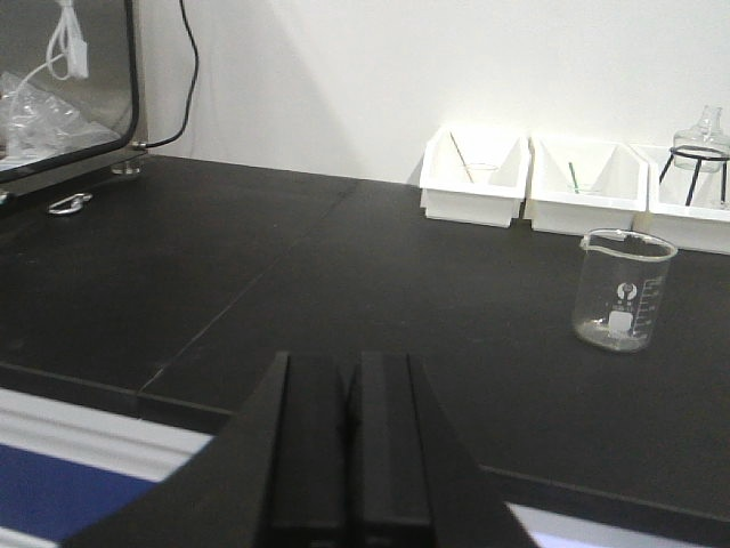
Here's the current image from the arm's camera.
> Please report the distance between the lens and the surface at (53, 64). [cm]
85.6 cm
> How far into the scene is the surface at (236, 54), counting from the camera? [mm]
1072 mm
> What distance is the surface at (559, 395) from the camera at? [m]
0.457 m
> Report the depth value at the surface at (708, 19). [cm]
89.3 cm
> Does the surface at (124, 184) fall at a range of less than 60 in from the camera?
Yes
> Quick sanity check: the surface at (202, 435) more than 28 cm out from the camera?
Yes
